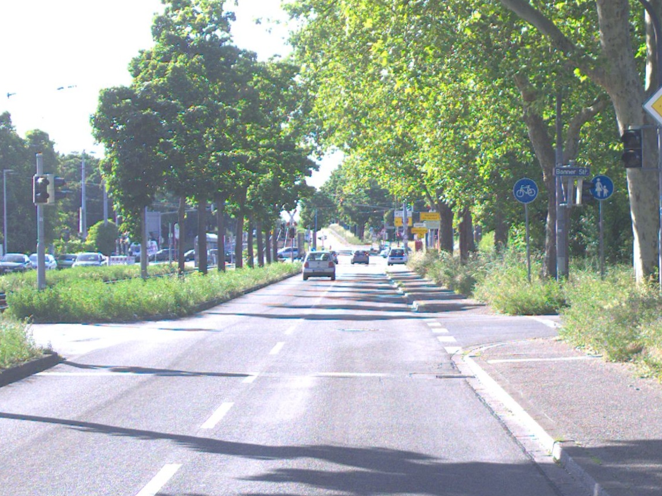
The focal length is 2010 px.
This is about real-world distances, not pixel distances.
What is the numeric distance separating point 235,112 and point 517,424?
42165 mm

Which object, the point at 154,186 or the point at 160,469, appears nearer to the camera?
the point at 160,469

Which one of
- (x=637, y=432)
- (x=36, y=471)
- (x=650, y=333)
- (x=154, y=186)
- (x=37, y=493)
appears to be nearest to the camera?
(x=37, y=493)

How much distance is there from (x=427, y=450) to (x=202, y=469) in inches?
81.3

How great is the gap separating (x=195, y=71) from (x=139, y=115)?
945 centimetres

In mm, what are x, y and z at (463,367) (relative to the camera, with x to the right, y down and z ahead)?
(1682, 1506, 25356)

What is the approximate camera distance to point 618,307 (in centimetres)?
2752

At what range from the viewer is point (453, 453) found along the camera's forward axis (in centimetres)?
1484

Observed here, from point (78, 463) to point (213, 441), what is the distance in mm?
1691

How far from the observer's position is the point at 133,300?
137 feet

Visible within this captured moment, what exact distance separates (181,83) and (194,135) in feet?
26.7

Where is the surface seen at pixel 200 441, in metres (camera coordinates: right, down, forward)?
(-1.01, 1.50, 15.57)

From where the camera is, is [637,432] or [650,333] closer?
[637,432]

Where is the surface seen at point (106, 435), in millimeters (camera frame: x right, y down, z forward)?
(-1815, 1507, 16264)

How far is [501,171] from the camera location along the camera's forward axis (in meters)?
64.4

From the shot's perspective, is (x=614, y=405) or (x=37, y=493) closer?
(x=37, y=493)

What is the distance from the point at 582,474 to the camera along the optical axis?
1351cm

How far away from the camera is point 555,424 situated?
16259 mm

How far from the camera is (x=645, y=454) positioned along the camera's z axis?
45.4ft

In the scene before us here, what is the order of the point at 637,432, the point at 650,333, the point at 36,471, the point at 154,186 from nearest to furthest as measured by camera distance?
the point at 36,471 < the point at 637,432 < the point at 650,333 < the point at 154,186

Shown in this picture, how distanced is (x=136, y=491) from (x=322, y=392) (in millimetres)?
8401

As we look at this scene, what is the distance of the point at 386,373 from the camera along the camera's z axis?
78.4ft

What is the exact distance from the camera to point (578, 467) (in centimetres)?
1396
